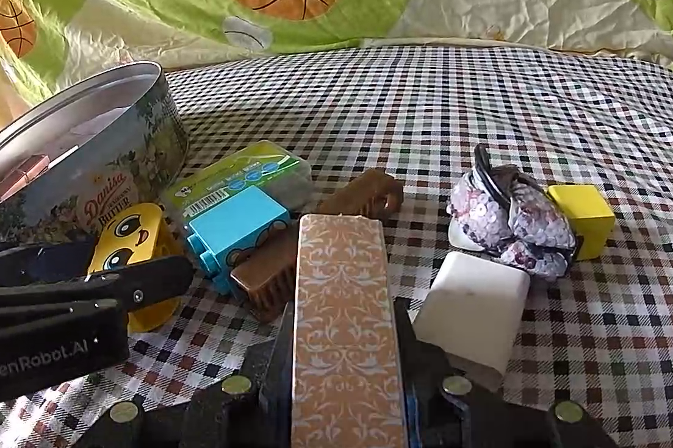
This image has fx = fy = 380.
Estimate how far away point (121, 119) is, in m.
0.195
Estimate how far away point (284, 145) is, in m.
0.275
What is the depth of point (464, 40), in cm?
41.4
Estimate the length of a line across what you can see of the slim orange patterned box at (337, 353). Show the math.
Actual size ≈ 2.5 cm
Edges: (293, 353), (398, 353)
Size in the image = 398 - 293 = 105 px
